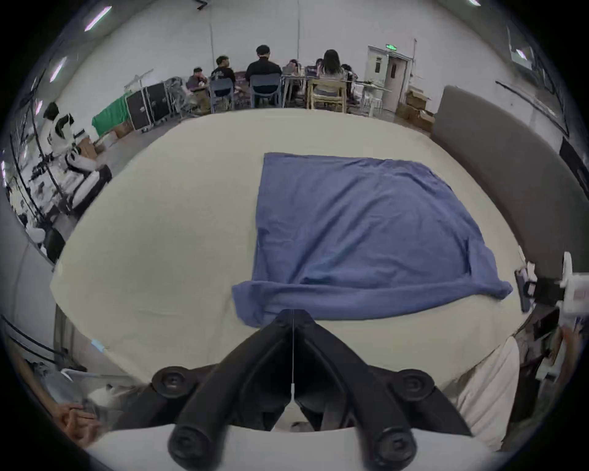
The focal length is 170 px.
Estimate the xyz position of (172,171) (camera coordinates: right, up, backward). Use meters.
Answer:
(-0.435, 0.231, -0.493)

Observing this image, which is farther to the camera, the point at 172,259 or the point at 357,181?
the point at 357,181

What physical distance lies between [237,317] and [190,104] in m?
4.08

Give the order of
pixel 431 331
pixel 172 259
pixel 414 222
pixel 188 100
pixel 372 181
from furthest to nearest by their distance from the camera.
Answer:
pixel 188 100
pixel 372 181
pixel 414 222
pixel 172 259
pixel 431 331

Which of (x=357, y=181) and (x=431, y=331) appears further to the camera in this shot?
(x=357, y=181)

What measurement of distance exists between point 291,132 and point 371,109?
2651 millimetres

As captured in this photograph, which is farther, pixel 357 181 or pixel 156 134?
pixel 156 134

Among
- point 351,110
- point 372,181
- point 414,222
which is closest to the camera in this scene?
point 414,222

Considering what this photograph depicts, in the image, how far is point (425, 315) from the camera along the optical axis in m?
0.23

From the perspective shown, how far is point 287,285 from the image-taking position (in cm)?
25.9

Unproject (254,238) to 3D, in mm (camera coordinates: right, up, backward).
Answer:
(-75, -4, -320)

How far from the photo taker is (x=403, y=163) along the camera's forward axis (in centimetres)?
50.3

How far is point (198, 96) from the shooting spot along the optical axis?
2.46 m

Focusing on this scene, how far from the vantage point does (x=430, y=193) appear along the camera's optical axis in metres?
0.43

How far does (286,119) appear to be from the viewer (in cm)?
83.2

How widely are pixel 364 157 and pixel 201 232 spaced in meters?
0.54

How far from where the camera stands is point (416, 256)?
0.981ft

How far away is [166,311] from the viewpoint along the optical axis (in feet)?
0.73

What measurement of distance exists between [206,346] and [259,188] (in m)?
0.35

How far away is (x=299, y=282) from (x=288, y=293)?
0.03 m

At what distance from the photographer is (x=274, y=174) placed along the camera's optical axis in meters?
0.45

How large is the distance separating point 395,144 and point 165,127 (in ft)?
15.65

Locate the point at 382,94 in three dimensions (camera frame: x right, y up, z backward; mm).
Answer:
(3044, 4922, -4222)
